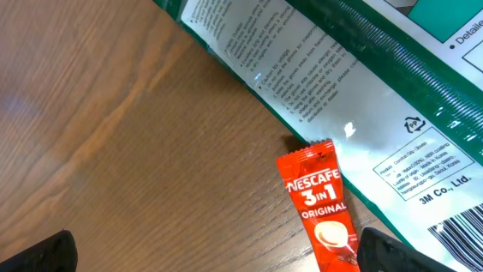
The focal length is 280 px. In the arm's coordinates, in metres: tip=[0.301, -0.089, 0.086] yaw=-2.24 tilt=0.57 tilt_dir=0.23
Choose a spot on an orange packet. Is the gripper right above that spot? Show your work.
Orange packet: at (309, 166)
Spot straight below the gripper: (280, 195)
Gap right in the picture ≈ 0.020 m
Gap up in the picture ≈ 0.022 m
Picture right, in the arm's axes = (cos(yaw), sin(yaw)) = (cos(-2.24), sin(-2.24)) = (-0.620, -0.784)
Picture up, in the arm's axes = (-sin(yaw), cos(yaw)) = (0.784, -0.620)
Move = gap right × picture right + gap up × picture up = 0.020 × (-0.620, -0.784) + 0.022 × (0.784, -0.620) = (0.005, -0.029) m
New position = tip + move = (0.301, -0.089) + (0.005, -0.029) = (0.306, -0.118) m
Length of the move = √(0.005² + (-0.029)²) = 0.029 m
Lined up (within 0.02 m)? 0.029 ≥ 0.02, so no
